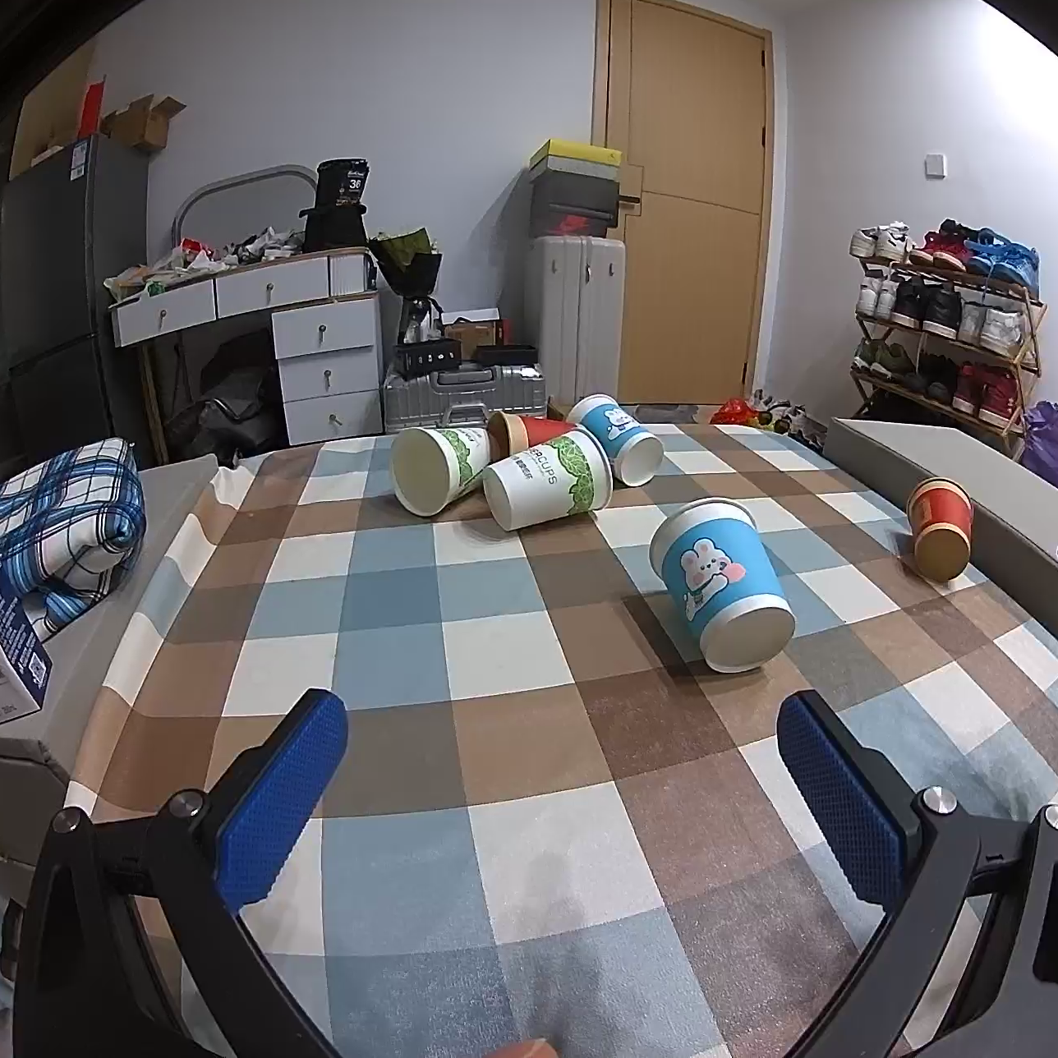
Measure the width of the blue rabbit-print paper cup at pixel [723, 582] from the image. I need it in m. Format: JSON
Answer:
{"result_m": 0.056}
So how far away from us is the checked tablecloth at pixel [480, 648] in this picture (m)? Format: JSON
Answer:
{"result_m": 0.274}
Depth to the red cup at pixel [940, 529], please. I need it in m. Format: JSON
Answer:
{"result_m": 0.329}
